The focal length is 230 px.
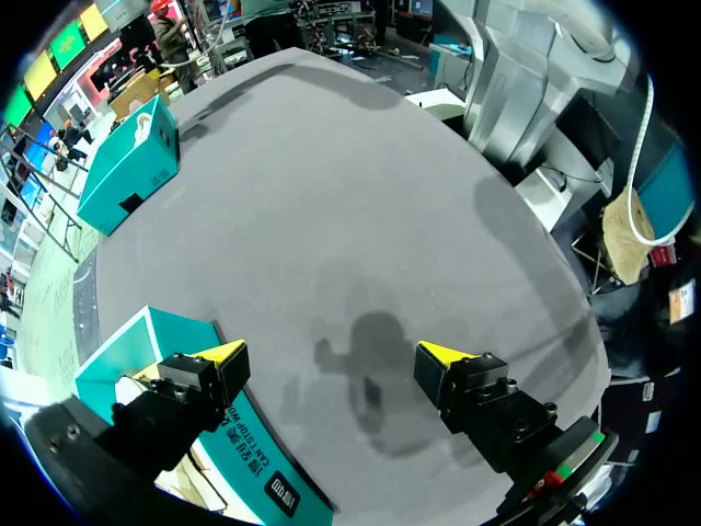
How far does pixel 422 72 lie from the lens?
6.154 feet

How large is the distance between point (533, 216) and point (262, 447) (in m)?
0.612

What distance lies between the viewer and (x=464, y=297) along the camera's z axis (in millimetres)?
309

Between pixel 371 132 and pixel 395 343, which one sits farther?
pixel 371 132

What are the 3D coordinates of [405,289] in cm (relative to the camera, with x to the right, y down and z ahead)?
(8.9, 3.9, 31.9)

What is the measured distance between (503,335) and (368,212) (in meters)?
0.296

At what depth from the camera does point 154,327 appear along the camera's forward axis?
6.96 inches

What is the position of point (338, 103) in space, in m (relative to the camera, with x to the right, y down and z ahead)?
(-0.010, -0.399, 0.485)

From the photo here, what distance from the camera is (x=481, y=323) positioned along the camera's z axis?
0.293m

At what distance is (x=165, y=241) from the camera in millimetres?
370

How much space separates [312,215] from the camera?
0.369m

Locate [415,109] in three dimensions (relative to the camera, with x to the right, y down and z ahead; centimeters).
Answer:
(18.2, -38.4, 46.8)

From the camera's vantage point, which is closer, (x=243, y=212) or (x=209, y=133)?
(x=243, y=212)

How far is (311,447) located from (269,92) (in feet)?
2.770

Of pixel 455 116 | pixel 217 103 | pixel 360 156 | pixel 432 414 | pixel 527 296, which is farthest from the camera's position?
pixel 455 116

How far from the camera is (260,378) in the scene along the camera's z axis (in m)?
0.283

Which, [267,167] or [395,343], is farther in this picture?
[267,167]

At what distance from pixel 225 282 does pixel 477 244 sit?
0.413 metres

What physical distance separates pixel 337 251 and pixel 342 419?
0.242 metres

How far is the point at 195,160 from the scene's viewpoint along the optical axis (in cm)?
44.8

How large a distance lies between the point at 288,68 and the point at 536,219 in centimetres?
89.7

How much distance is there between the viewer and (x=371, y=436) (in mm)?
249

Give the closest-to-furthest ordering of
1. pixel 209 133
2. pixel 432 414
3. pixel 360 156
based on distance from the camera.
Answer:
pixel 432 414, pixel 360 156, pixel 209 133
